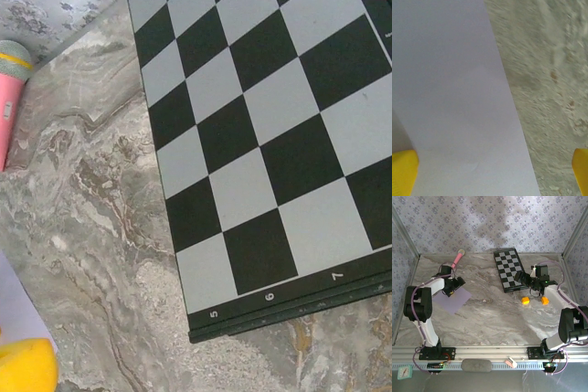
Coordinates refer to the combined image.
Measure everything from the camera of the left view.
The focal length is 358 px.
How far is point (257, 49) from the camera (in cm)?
22.3
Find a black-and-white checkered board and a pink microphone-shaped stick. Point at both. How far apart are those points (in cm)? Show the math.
Black-and-white checkered board: pixel (301, 136), depth ~ 19.6 cm
Pink microphone-shaped stick: pixel (4, 104), depth ~ 48.2 cm
Offset across the image ~ 36.4 cm
Depth offset = 48.2 - 19.6 = 28.6 cm
Straight-line distance = sqrt(offset across the image**2 + depth offset**2) = sqrt(36.4**2 + 28.6**2) = 46.3 cm
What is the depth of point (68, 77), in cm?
43.8
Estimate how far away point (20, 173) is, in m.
0.48
